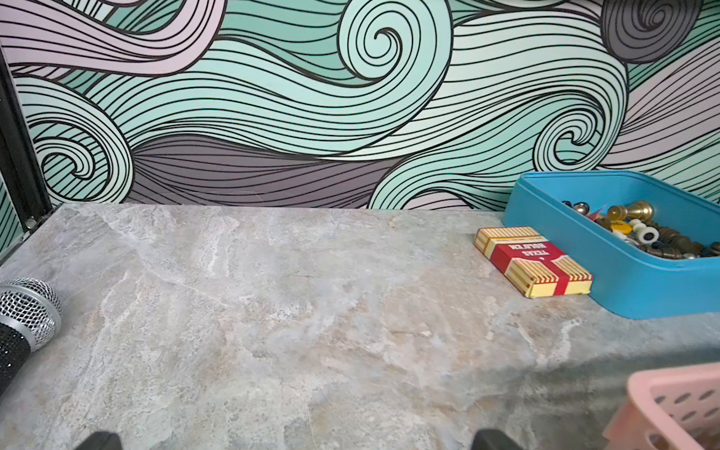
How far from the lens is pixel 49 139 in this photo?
15.52 inches

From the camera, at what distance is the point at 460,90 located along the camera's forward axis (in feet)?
1.668

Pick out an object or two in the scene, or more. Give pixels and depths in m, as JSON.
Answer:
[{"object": "bare grey marble-look counter", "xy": [260, 333], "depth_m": 0.282}]

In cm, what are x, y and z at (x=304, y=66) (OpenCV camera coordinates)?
(-7.1, -18.1, 44.8)

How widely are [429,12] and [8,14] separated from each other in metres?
0.466

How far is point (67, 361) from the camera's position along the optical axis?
223 mm

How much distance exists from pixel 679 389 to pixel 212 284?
0.313 m

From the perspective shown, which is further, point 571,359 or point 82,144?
point 82,144

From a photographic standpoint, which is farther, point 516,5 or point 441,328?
point 516,5

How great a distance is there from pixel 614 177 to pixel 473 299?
0.321 m

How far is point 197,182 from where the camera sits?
468 mm

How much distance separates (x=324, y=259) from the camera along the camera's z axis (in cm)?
38.4

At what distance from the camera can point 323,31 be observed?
0.439 meters

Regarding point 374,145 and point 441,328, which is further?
point 374,145

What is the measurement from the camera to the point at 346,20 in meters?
0.439

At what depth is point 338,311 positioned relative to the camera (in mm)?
322

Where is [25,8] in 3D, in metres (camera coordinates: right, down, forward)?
(-0.354, -0.216, 0.337)

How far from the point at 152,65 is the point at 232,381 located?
13.97 inches
